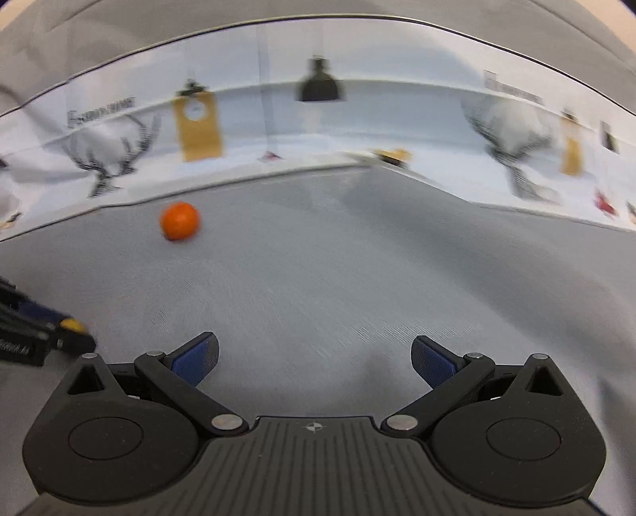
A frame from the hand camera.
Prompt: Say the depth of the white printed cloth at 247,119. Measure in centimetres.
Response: It's about 35.5 centimetres away.

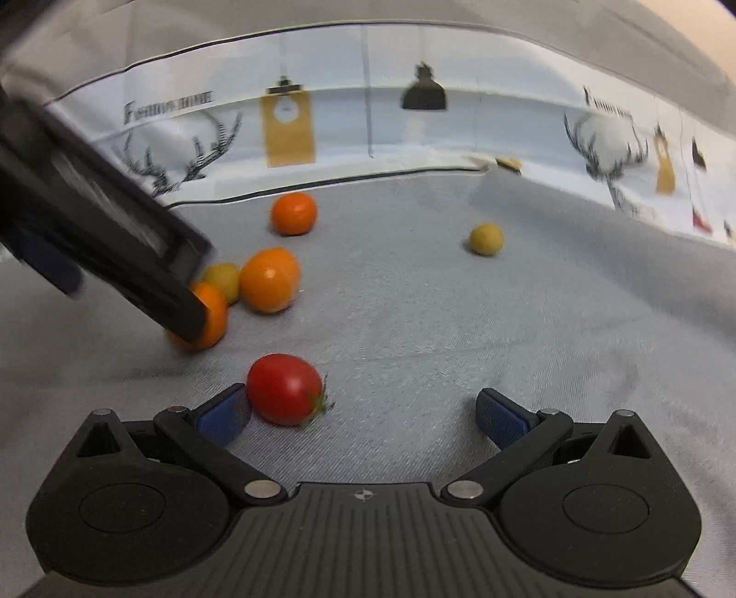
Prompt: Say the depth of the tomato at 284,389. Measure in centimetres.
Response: It's about 13.4 centimetres away.

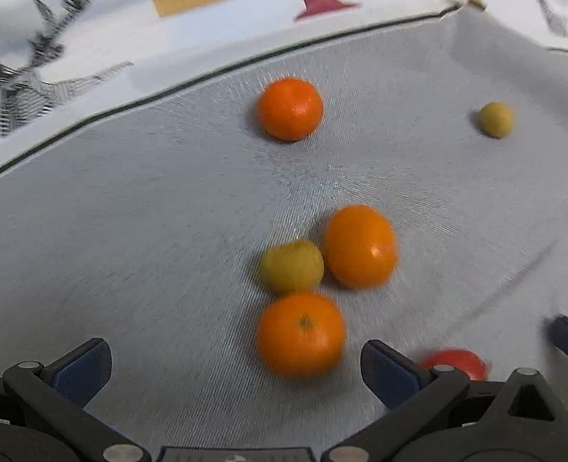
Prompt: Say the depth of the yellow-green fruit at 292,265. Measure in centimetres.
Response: It's about 16.7 centimetres away.

